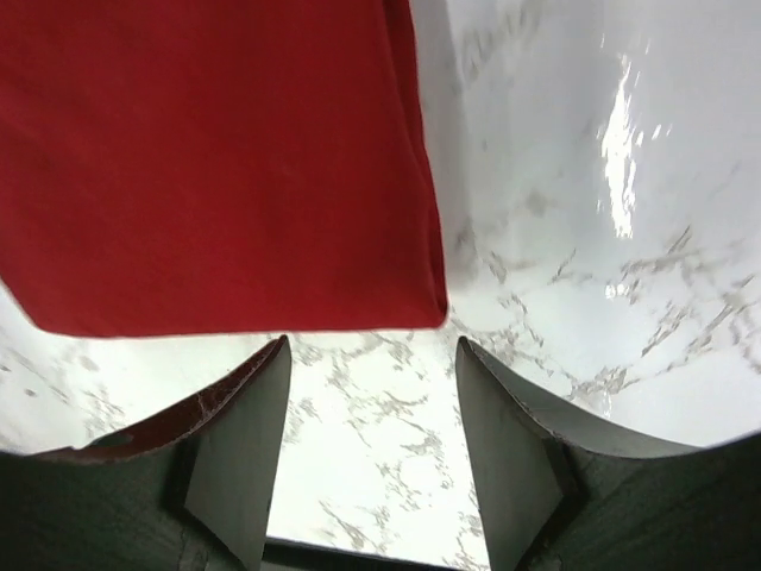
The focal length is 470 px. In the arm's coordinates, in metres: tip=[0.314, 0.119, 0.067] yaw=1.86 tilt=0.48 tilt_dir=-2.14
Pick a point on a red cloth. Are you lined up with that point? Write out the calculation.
Red cloth: pixel (215, 171)
Where the gripper would land: (394, 311)
Gap right in the picture ≈ -0.065 m
Gap up in the picture ≈ 0.047 m
Picture right, in the arm's axes = (cos(yaw), sin(yaw)) = (cos(1.86), sin(1.86)) = (-0.285, 0.958)
Picture up, in the arm's axes = (-sin(yaw), cos(yaw)) = (-0.958, -0.285)
Move = gap right × picture right + gap up × picture up = -0.065 × (-0.285, 0.958) + 0.047 × (-0.958, -0.285) = (-0.027, -0.076) m
Goal = tip + move = (0.314, 0.119) + (-0.027, -0.076) = (0.287, 0.043) m
Length of the move = √((-0.027)² + (-0.076)²) = 0.081 m
Lined up (within 0.02 m)? 0.081 ≥ 0.02, so no
